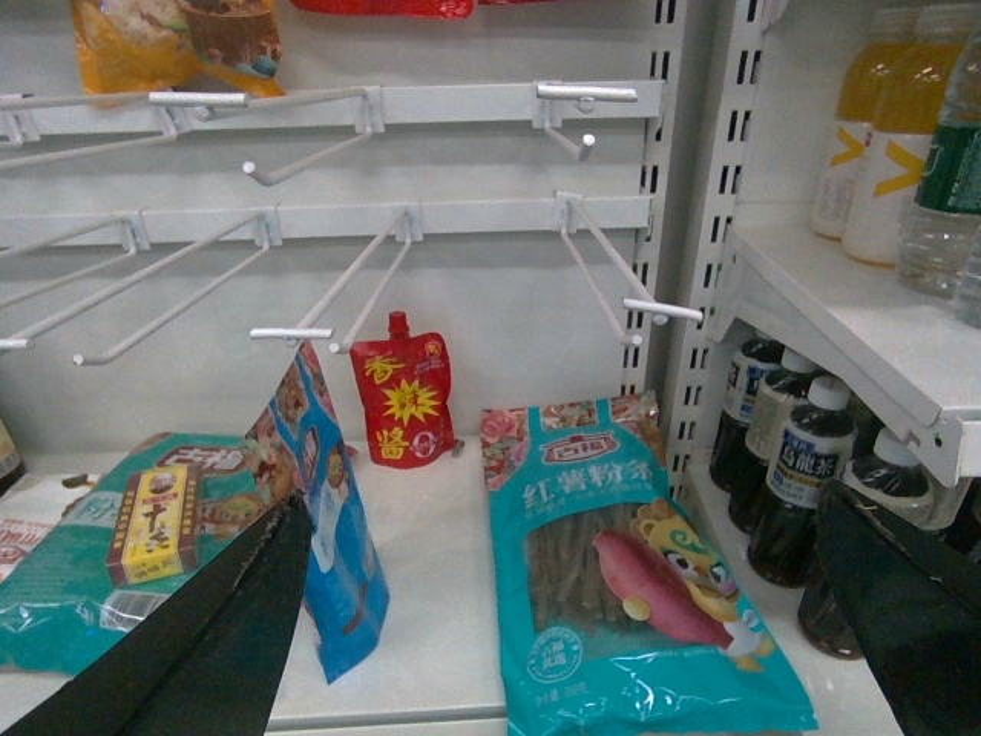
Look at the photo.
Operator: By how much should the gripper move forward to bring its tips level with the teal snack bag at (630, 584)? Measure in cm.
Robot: Close to 24.8 cm.
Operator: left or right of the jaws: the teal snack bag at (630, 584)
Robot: Should be right.
